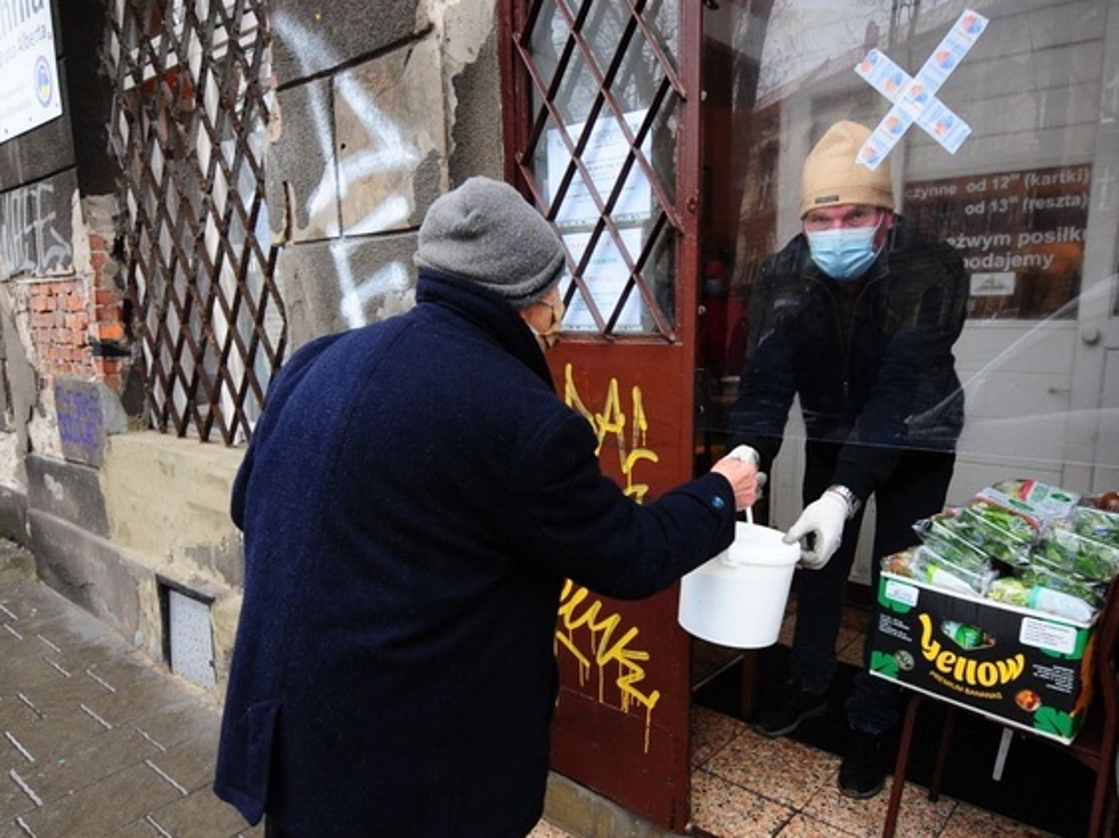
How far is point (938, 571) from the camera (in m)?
2.12
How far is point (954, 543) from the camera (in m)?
2.15
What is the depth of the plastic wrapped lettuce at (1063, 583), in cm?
200.7
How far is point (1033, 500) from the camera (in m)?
2.31
